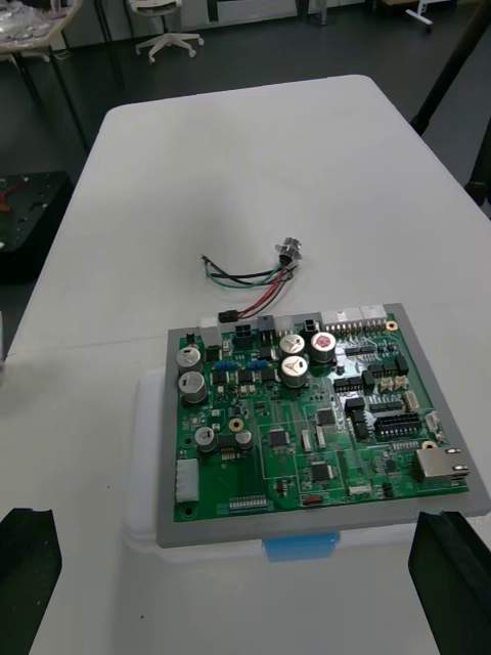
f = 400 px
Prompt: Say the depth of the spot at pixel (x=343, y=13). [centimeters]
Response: The spot at pixel (x=343, y=13) sits about 451.7 cm away.

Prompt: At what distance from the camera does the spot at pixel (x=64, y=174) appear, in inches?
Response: Its depth is about 84.3 in.

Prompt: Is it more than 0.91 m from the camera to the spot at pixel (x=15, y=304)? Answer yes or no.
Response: Yes

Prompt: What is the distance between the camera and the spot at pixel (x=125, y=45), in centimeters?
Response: Approximately 439.8 cm.

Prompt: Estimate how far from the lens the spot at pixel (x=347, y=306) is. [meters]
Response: 0.520 m or so.

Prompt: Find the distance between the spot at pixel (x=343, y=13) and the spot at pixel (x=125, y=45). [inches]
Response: About 97.8 in apart.

